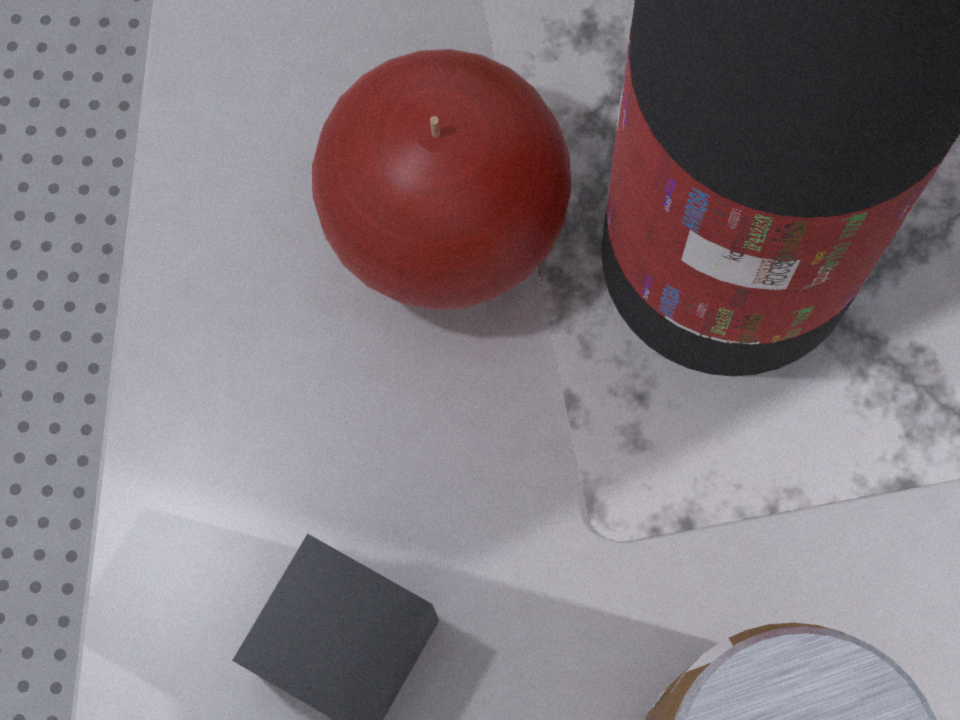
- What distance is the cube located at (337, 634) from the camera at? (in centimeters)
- 50.4 centimetres
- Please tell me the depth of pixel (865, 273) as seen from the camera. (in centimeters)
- 49.5 centimetres
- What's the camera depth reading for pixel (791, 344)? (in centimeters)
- 53.6 centimetres
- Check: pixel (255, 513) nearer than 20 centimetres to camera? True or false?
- false
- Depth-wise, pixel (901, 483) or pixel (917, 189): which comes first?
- pixel (917, 189)
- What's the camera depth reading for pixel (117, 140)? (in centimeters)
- 128.4 centimetres
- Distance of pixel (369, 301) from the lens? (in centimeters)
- 57.8 centimetres
